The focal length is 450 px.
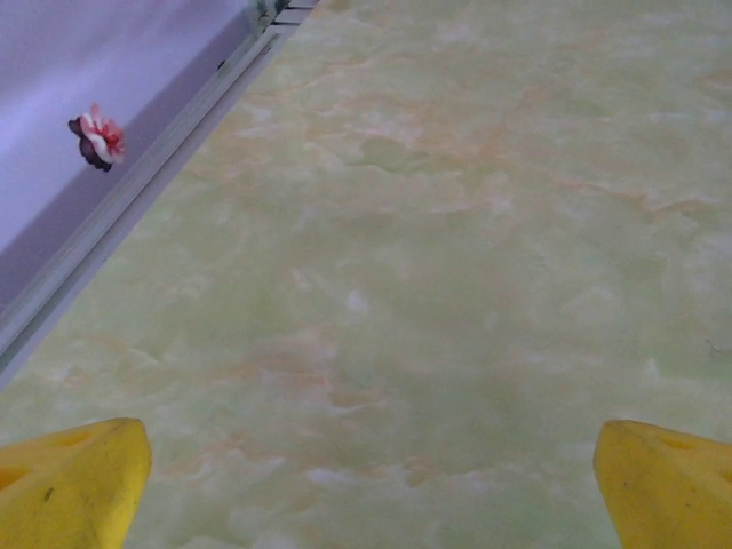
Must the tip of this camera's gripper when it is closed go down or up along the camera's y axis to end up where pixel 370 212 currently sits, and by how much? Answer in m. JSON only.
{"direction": "up", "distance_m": 0.061}

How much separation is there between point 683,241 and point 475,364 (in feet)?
0.365

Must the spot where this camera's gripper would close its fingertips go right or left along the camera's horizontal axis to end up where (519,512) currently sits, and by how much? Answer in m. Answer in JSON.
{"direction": "right", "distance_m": 0.048}

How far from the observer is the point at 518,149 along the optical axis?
24.3cm

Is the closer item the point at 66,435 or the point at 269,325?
the point at 66,435

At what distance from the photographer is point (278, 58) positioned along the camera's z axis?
33.1 centimetres

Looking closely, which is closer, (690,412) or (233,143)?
(690,412)

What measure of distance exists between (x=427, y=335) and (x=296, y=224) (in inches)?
3.53

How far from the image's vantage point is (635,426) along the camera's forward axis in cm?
8.4

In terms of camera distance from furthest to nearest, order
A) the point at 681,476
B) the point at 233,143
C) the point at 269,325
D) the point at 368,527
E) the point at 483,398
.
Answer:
the point at 233,143, the point at 269,325, the point at 483,398, the point at 368,527, the point at 681,476

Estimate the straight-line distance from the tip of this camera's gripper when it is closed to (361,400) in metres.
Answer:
0.075

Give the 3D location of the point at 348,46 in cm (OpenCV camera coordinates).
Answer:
(-1.3, -16.8, 33.0)

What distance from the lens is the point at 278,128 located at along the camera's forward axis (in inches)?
10.93

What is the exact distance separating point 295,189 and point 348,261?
60 mm

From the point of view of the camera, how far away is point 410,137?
25.8 cm

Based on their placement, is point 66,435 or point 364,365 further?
point 364,365

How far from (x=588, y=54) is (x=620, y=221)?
0.148 metres

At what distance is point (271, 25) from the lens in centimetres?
39.6

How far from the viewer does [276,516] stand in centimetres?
14.8

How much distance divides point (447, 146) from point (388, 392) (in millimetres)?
146

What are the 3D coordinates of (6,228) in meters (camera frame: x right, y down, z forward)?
(-0.215, -0.028, 0.266)

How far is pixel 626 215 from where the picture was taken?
8.16 inches

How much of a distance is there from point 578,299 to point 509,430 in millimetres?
64

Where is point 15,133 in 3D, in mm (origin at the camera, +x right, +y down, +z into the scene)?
(-205, -83, 261)

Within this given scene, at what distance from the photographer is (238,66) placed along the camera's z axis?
0.357 m

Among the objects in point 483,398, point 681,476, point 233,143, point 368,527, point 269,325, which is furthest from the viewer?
point 233,143

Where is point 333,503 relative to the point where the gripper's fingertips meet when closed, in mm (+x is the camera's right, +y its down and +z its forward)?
(-12, 46, 53)
